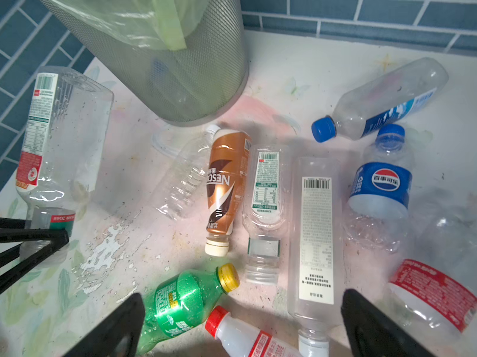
Operator: Stitching this image onto the left end of a panorama, would the blue-label bottle at 383,185 sit nearer the stitch line than the far edge?
Robot: Yes
Operator: Seen from the wrist camera, if the blue-capped bottle at 383,99 were carried over to a box held by the gripper, which way would the blue-capped bottle at 383,99 move, right or left?
Robot: Left
Operator: To set a cup down right next to the crushed red-label bottle at 433,294, which side of the image should it go on, right or left?
Robot: Right
